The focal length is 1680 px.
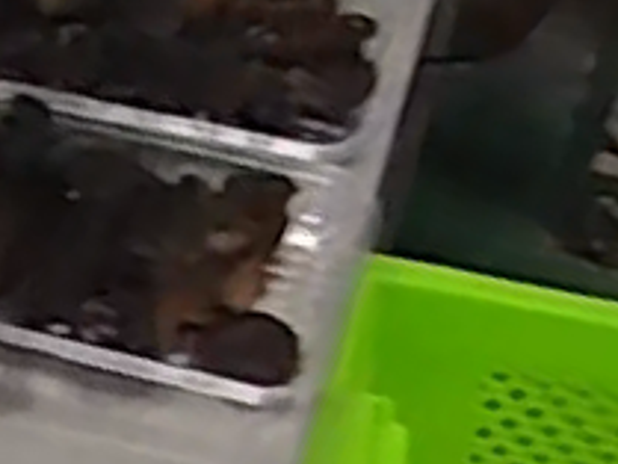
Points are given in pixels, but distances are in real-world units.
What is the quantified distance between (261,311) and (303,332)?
19 millimetres

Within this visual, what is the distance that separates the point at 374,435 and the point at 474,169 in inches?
41.12

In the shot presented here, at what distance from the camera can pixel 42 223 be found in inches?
25.02

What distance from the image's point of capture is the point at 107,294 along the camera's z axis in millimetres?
638

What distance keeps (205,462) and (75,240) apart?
9.7cm

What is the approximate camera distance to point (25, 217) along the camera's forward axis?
637 millimetres

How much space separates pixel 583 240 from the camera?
178.8 cm

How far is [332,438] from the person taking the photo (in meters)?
0.73

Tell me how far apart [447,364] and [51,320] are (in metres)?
0.25

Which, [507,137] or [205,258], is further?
[507,137]

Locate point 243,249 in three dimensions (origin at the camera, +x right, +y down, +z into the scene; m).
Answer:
(-0.025, 0.007, 0.652)

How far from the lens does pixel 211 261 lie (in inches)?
25.47

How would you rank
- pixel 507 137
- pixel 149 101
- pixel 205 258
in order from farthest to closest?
pixel 507 137 → pixel 149 101 → pixel 205 258

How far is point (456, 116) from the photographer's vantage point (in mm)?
1738

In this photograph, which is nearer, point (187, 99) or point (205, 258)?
point (205, 258)

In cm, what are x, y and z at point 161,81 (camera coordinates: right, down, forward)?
(-6.3, -6.4, 72.0)

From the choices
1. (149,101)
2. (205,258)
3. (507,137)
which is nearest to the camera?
(205,258)

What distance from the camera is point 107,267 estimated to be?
0.63m

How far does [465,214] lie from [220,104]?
110.2 cm

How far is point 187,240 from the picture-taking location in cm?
65.4

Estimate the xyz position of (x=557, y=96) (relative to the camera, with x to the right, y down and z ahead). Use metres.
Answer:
(0.255, -0.139, 1.778)

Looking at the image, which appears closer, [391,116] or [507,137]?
[391,116]

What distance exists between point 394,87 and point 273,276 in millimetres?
126
